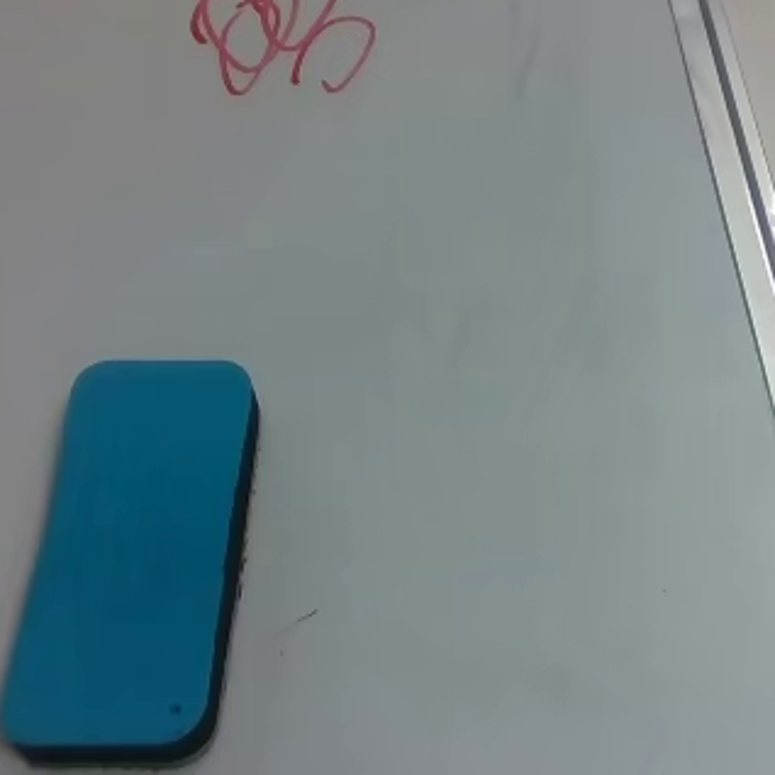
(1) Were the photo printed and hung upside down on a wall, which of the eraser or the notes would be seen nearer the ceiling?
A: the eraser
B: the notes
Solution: A
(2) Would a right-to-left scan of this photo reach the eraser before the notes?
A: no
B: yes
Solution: A
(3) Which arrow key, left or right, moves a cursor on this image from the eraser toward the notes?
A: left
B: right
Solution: B
